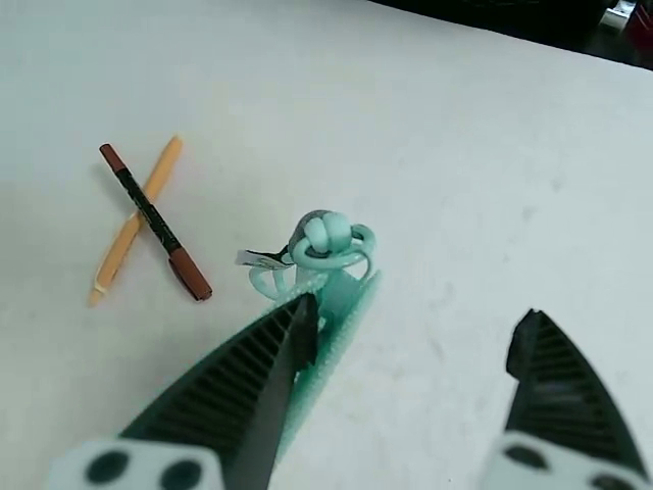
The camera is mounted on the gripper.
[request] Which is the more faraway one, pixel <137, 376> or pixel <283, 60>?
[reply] pixel <283, 60>
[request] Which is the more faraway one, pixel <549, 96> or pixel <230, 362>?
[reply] pixel <549, 96>
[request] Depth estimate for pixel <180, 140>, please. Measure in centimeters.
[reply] 34 centimetres
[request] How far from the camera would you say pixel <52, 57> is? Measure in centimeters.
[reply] 36 centimetres
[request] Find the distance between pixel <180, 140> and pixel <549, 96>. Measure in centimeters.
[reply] 28 centimetres
